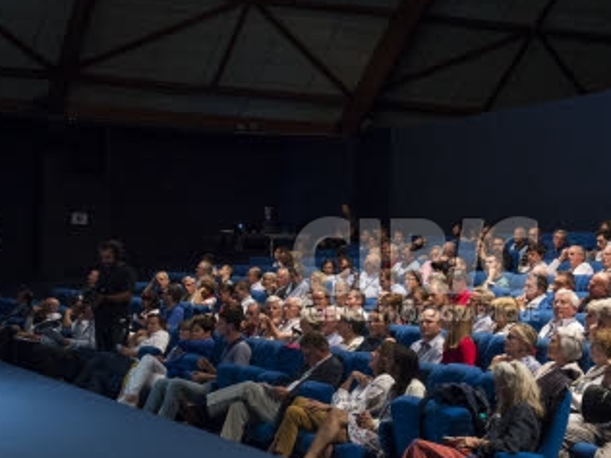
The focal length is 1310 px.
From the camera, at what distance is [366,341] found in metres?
7.22

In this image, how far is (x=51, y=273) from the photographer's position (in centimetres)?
1642

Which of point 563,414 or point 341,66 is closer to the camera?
point 563,414

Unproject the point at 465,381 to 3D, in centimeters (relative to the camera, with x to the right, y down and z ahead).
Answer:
(72, 69, 587)

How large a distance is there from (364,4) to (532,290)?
692 cm

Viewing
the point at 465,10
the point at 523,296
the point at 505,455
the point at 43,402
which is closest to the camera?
the point at 505,455

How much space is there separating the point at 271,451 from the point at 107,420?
32.3 inches

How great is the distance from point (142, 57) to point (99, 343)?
5.78 metres

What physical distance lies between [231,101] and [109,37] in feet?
5.88

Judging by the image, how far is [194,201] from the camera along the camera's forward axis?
1731cm

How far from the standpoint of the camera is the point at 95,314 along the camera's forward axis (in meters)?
10.0

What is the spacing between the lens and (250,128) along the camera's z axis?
16.0m

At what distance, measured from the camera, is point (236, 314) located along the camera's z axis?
8.07 meters

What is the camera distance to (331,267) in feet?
40.1

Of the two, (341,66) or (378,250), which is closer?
(378,250)

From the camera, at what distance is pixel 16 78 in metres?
15.1

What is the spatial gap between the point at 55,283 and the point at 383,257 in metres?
5.53

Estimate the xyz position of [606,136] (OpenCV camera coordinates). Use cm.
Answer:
(305, -95, 1315)

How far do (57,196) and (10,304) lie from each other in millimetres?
2561

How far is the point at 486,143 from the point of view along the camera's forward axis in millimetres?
14574

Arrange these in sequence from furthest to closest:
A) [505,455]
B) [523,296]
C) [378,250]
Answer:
[378,250], [523,296], [505,455]

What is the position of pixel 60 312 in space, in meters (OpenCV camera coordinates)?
(-2.23, 0.76, 12.20)
